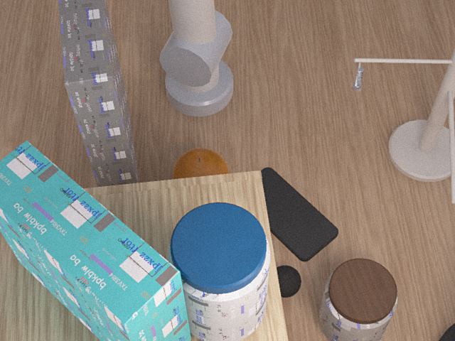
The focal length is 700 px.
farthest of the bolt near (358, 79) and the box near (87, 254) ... The bolt
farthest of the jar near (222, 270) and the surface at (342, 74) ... The surface at (342, 74)
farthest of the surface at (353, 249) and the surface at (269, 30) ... The surface at (269, 30)
